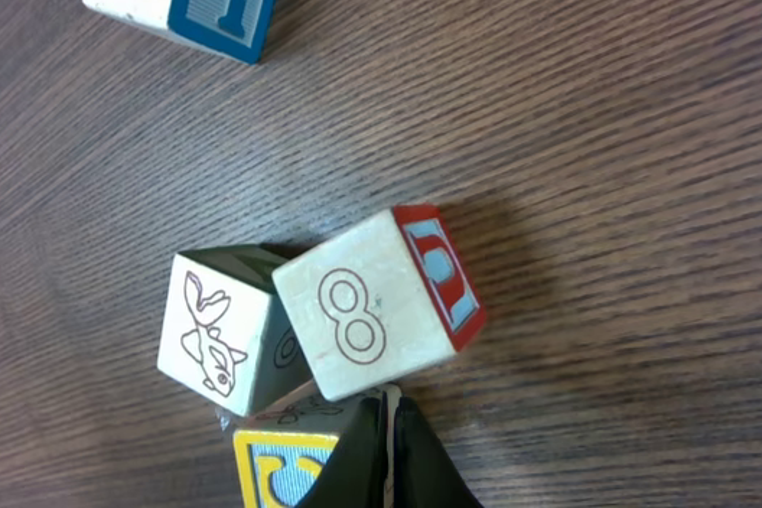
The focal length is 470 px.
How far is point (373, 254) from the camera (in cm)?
8.7
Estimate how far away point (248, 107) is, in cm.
13.2
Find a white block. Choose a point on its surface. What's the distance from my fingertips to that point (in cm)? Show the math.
Where the fingertips would meet: at (388, 419), depth: about 9.5 cm
White block: at (375, 292), depth: about 8.7 cm
Forward = object depth - fingertip depth = 8.7 - 9.5 = -0.8 cm
Right of the fingertips: about -0.2 cm
Down from the fingertips: about -2.7 cm
Total distance = sqrt(forward^2 + right^2 + down^2) = sqrt((-0.8)^2 + (-0.2)^2 + (-2.7)^2) = 2.8 cm
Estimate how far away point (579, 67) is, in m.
0.097
